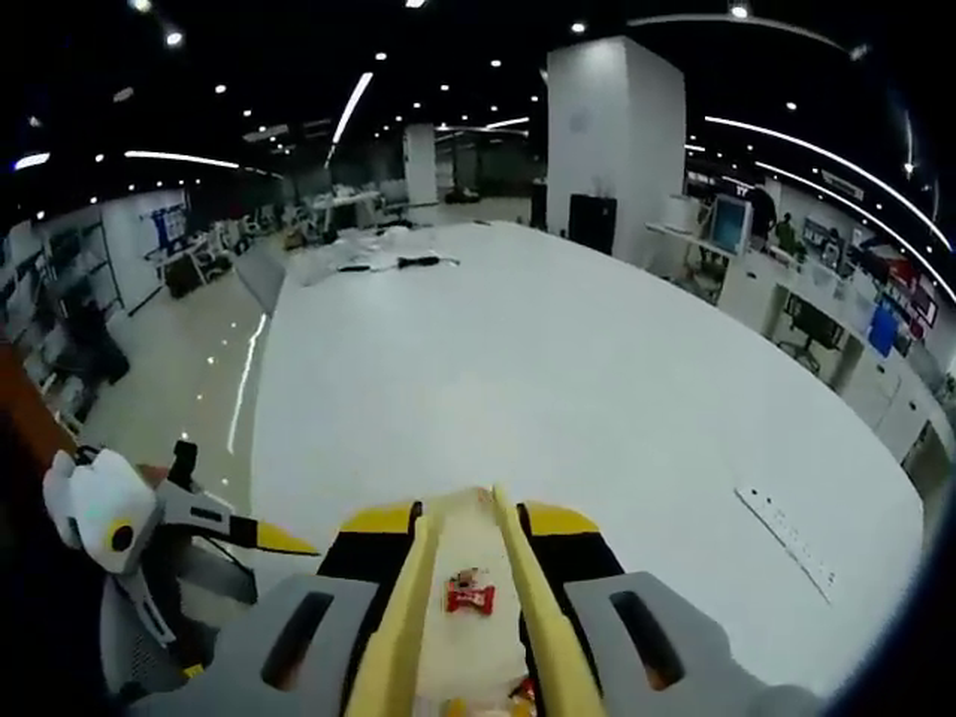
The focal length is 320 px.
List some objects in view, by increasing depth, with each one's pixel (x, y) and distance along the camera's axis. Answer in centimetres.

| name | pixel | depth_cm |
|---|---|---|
| red wrapped candy | [462, 592] | 23.4 |
| black speaker | [592, 220] | 233.1 |
| office chair | [705, 278] | 258.9 |
| black speaker | [538, 208] | 323.3 |

